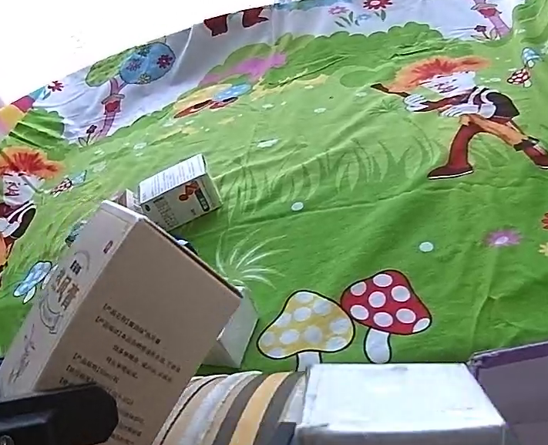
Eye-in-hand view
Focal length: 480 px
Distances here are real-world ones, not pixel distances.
the point at (415,251) / the point at (274,157) distance:
8 inches.
sensor-to-point at (163,312) distance:
6 inches.
range to the point at (415,251):
13 inches.
distance from camera to the point at (98,335):
5 inches.
more distant: the point at (161,129) or the point at (110,392):
The point at (161,129).
camera range to the point at (517,315):
10 inches.
the point at (274,157) distance from lens:
19 inches.
